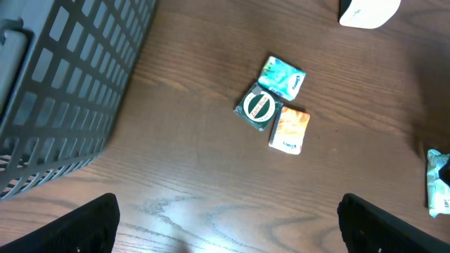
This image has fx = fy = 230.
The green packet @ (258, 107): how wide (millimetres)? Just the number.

64

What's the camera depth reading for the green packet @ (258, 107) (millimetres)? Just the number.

400

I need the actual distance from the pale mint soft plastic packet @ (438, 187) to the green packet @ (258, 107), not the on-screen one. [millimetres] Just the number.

374

